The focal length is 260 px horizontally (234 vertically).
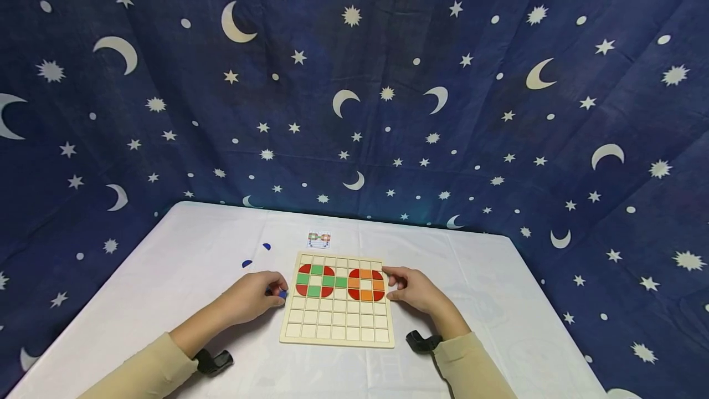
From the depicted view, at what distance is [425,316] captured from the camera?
0.567 metres

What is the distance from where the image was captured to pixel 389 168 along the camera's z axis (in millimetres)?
714

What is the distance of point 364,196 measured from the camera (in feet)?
2.489

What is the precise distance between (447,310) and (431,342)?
0.074 meters

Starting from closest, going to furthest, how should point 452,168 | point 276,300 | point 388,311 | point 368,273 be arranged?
1. point 276,300
2. point 388,311
3. point 368,273
4. point 452,168

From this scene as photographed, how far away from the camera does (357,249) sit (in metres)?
0.688

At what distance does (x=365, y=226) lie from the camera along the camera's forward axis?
76.5 cm

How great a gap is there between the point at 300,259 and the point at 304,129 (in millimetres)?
346

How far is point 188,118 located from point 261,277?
0.422 meters

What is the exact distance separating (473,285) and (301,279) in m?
0.431

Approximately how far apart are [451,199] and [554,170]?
0.848 ft

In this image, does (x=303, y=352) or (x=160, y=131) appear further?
(x=160, y=131)

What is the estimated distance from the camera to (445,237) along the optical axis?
0.780 m

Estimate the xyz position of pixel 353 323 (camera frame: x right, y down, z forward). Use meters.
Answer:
(0.002, 0.281, 0.531)

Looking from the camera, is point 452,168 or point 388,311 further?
point 452,168

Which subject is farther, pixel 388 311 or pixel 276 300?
pixel 388 311

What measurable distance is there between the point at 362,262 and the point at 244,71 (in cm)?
53.9

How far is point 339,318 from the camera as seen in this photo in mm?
535

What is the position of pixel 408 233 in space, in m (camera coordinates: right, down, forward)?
(0.166, 0.112, 0.770)

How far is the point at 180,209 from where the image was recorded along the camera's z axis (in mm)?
715

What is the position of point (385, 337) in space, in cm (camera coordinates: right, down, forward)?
(6.6, 30.5, 51.8)

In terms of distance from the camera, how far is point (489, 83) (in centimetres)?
57.7

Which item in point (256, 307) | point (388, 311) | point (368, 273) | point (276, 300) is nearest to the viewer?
point (256, 307)
